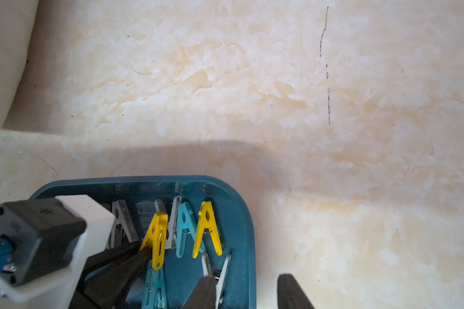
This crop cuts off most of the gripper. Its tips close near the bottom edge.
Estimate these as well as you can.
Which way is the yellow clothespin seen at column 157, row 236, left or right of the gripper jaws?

left

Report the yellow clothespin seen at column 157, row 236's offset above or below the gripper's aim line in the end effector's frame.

down by 0.069 m

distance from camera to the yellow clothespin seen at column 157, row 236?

0.227 m

